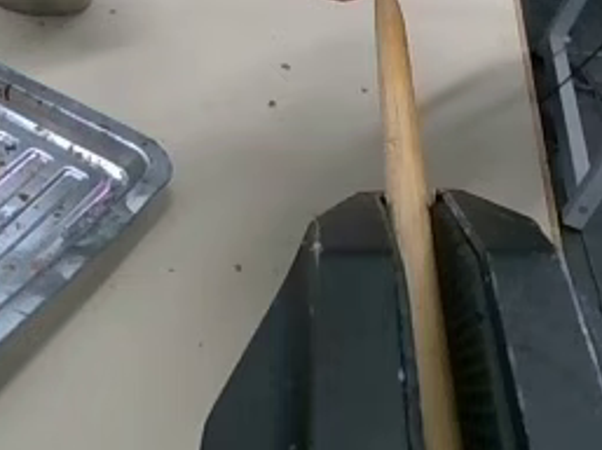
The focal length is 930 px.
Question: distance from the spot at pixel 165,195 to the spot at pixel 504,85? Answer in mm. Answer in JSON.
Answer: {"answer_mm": 200}

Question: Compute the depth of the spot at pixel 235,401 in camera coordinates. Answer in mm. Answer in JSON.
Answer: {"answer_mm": 70}

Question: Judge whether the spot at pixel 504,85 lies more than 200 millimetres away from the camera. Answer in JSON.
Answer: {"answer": true}

